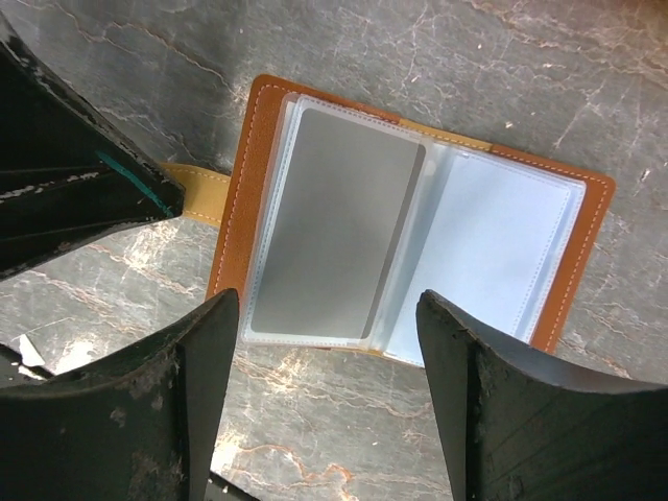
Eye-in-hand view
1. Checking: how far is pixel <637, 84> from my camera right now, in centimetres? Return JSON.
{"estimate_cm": 16.9}
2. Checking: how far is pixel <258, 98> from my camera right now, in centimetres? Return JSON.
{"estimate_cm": 15.5}
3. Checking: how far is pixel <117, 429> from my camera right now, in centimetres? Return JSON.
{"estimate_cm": 6.5}
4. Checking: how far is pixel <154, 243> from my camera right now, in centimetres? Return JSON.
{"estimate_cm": 18.1}
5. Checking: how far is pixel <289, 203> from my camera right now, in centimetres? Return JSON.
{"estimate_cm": 16.2}
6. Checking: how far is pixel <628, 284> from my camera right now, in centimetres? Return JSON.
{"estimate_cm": 18.8}
